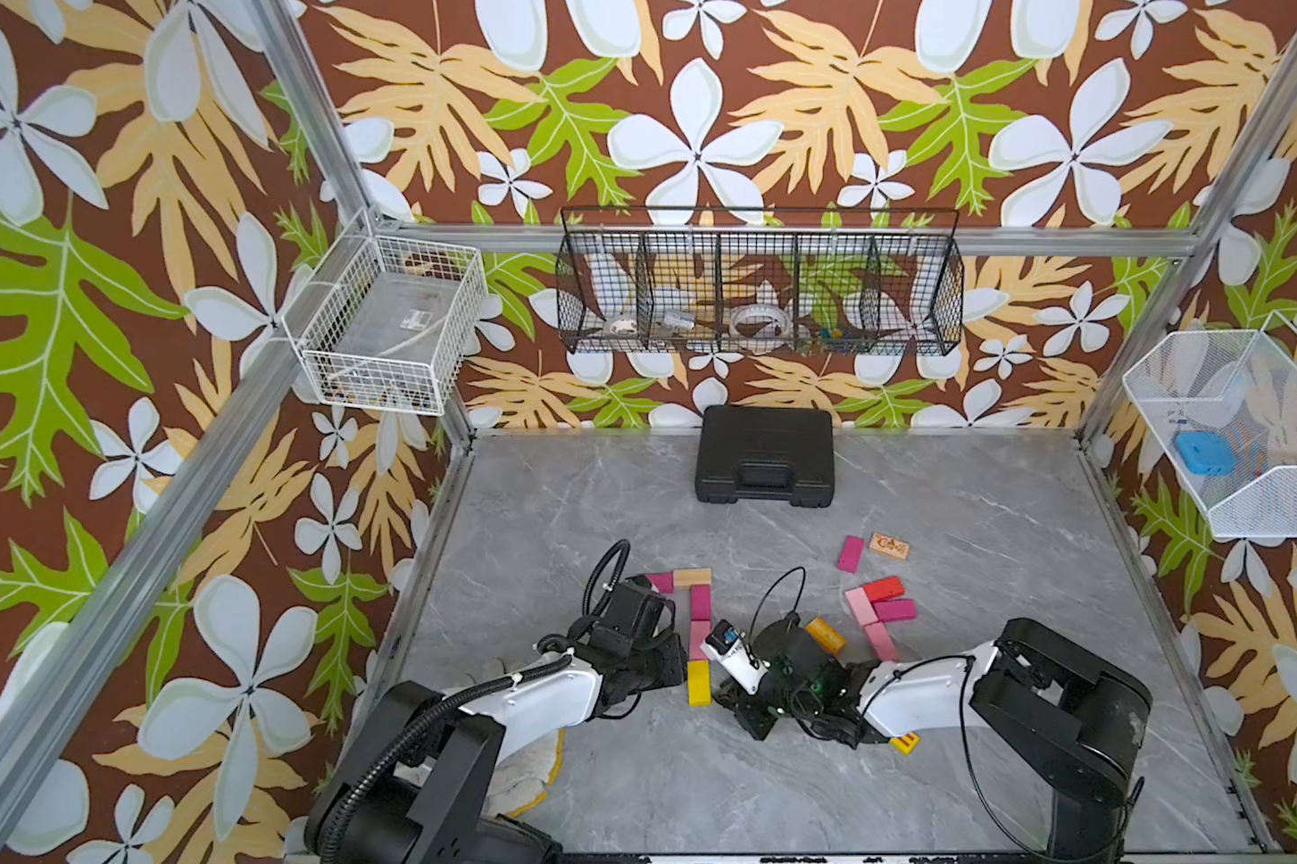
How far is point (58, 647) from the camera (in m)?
0.508
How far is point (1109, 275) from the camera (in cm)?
101.7
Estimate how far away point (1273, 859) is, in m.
0.828
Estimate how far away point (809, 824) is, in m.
0.811
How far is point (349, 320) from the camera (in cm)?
85.7
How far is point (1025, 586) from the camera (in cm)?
102.8
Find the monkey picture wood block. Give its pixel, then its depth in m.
(882, 544), 1.059 m
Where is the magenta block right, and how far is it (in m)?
(885, 610), 1.002 m
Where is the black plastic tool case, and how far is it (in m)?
(802, 438), 1.169 m
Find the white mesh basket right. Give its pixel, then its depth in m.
(1269, 440), 0.830 m
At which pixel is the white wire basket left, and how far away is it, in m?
(378, 322), 0.864 m
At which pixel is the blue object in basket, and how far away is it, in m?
(1200, 453), 0.837 m
